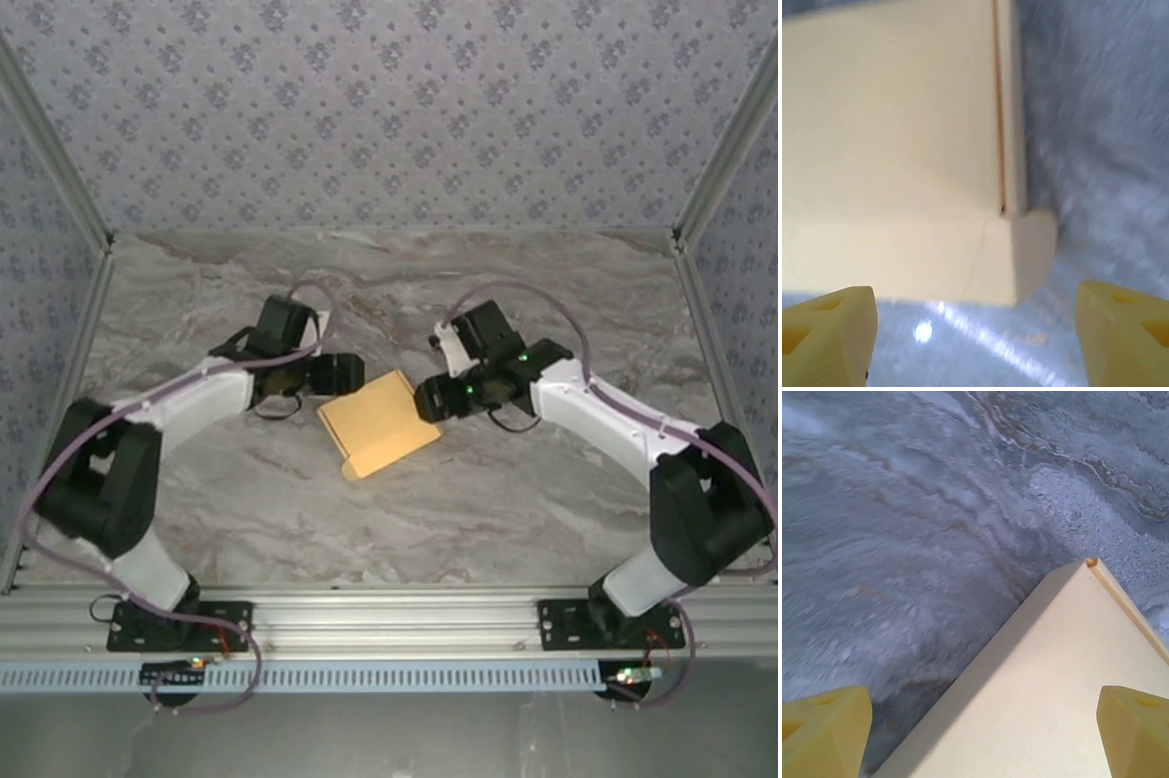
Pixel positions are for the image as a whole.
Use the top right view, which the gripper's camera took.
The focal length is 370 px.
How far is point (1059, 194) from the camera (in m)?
0.189
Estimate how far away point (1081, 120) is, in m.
0.187
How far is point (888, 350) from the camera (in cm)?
21.4
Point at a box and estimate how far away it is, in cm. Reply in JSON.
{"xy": [871, 132], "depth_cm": 17.3}
